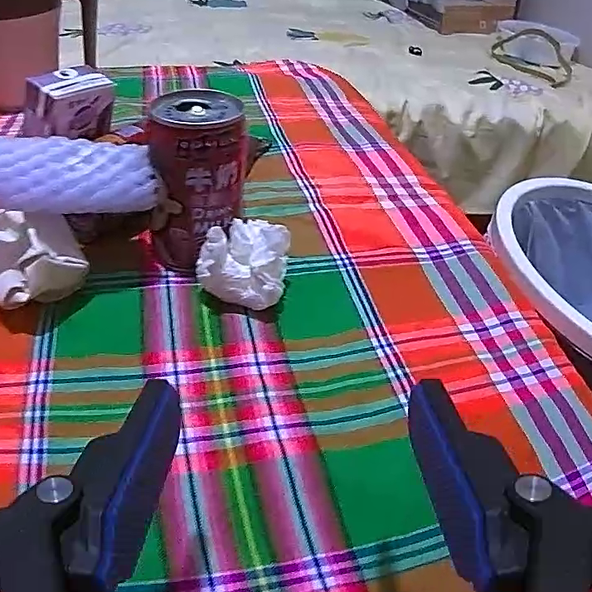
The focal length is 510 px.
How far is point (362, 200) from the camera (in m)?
0.344
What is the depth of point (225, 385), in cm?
21.3
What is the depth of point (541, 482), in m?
0.075
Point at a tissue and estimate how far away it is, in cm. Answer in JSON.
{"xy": [241, 269], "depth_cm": 23.7}
